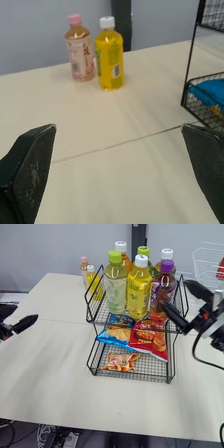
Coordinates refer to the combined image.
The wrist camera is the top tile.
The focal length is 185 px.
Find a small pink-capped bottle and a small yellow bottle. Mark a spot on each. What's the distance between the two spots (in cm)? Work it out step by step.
Small pink-capped bottle: at (78, 49), depth ~ 43.0 cm
Small yellow bottle: at (109, 53), depth ~ 37.9 cm
Difference in the image plane ~ 7.6 cm
Depth difference = 43.0 - 37.9 = 5.1 cm
Distance = sqrt(difference in the image plane**2 + depth difference**2) = sqrt(7.6**2 + 5.1**2) = 9.2 cm
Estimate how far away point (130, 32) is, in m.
0.73
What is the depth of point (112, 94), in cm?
42.1
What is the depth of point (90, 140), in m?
0.31
